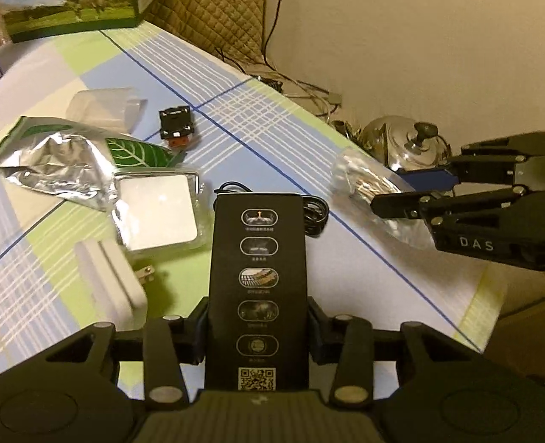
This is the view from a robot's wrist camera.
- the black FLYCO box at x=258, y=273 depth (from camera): 13 centimetres.
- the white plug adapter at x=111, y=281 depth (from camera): 17 centimetres.
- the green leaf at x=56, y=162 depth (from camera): 23 centimetres.
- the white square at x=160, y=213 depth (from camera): 22 centimetres.
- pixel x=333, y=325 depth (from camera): 11 centimetres.
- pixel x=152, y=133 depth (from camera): 30 centimetres.
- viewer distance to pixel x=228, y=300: 12 centimetres.
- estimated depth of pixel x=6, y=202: 24 centimetres.
